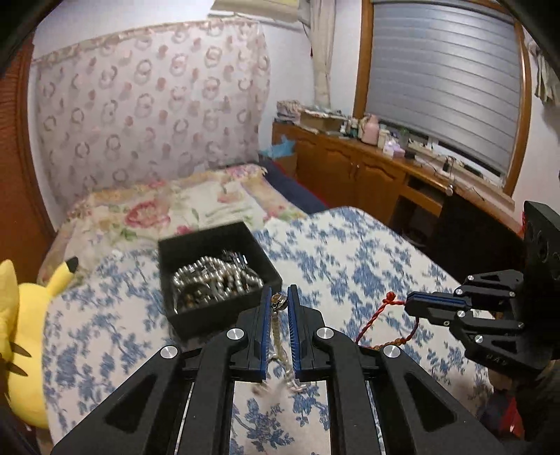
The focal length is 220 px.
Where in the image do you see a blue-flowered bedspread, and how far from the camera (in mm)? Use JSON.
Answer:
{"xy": [349, 259], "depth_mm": 348}

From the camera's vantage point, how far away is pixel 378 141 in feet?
4.688

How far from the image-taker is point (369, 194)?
4.570ft

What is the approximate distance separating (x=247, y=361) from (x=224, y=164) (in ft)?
7.235

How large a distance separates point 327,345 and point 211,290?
20.2cm

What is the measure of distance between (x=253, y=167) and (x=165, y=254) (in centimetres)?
125.4

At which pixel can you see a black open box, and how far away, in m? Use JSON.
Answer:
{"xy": [217, 277], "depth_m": 0.257}

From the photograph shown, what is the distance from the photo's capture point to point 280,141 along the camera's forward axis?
6.831ft

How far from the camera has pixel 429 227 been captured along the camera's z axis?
4.569 ft

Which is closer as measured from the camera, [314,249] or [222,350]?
[222,350]

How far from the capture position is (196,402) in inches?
1.78

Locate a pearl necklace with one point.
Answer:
(278,336)

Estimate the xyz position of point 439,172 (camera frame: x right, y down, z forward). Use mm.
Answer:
(1117, -464, 1157)

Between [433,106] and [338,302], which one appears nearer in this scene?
[338,302]

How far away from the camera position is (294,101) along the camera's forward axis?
202.3 centimetres

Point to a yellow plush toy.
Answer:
(21, 336)

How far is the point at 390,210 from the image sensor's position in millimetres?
1290

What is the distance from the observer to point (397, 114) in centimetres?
139.2

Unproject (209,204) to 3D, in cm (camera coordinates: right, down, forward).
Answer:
(-35.2, -16.5, 102.4)

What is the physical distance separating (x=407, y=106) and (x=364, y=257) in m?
1.693

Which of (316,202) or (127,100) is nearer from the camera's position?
(316,202)
